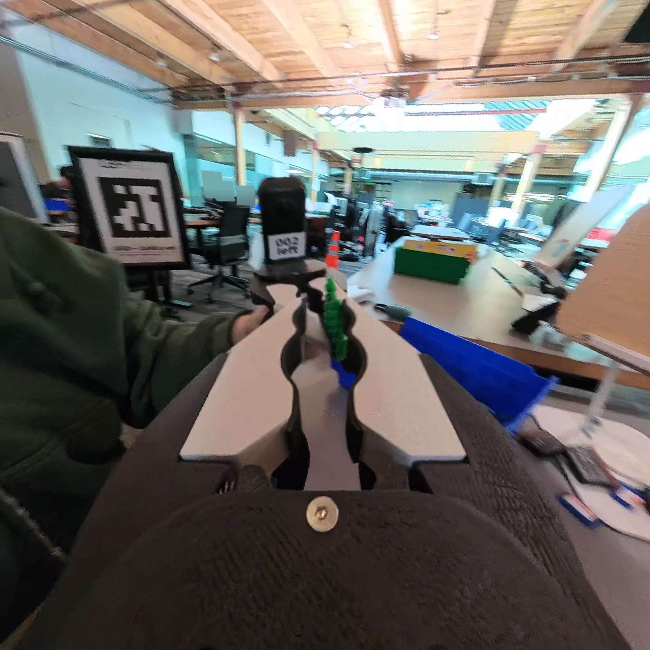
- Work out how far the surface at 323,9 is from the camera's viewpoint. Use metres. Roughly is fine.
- 3.75 m.
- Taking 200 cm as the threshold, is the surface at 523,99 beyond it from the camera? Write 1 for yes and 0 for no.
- 1
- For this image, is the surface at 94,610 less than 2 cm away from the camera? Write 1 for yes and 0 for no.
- 0
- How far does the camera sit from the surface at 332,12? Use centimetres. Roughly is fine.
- 378 cm.
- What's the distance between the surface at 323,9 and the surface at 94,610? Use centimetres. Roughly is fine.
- 573 cm.
